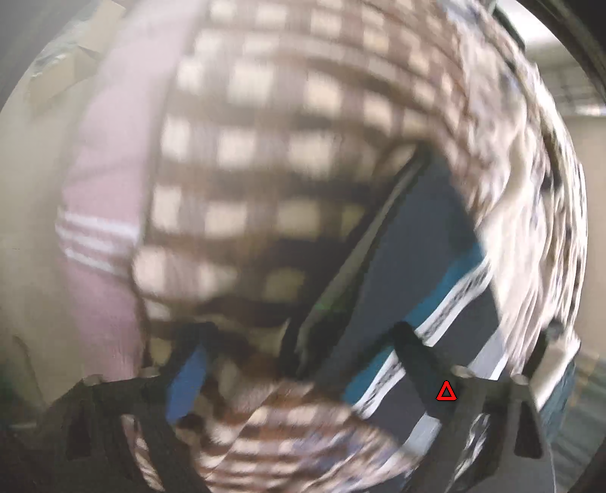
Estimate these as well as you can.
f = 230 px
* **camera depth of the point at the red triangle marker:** 0.058m
